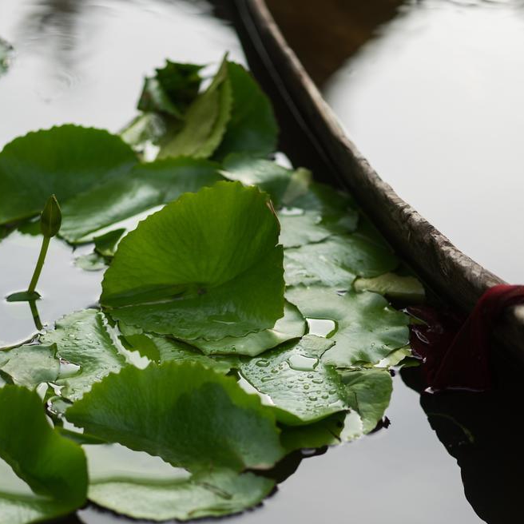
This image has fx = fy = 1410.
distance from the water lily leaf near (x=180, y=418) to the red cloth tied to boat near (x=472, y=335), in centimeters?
31.4cm.
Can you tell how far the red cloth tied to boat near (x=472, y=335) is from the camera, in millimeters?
1459mm.
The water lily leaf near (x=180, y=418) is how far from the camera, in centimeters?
141.2cm.
